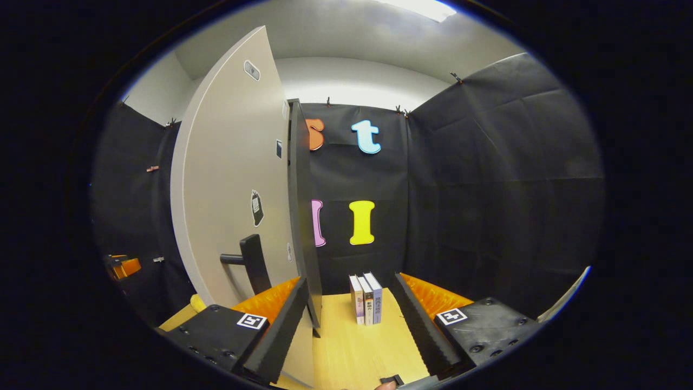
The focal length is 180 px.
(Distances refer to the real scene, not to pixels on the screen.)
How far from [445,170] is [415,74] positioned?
53.78 inches

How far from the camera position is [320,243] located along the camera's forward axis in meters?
0.959

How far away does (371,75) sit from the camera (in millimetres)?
1153

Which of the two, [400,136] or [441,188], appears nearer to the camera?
[441,188]

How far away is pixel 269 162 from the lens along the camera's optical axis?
0.932ft

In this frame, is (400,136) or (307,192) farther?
(400,136)

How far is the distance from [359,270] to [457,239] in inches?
24.92

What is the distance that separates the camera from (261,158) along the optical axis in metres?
0.242

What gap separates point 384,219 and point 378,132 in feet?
2.079

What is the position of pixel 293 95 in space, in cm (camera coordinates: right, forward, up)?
(-38.0, 97.2, 82.5)

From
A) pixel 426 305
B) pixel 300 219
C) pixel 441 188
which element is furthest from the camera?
pixel 441 188

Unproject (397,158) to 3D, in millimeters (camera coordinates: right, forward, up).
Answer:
(326, 1069, 296)

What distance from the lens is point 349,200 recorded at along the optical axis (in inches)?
39.39

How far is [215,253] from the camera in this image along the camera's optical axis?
11.2 cm

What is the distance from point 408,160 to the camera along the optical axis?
3.531ft

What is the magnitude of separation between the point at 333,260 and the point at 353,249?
13.9 cm

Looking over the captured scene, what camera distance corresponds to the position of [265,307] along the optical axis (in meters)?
0.085
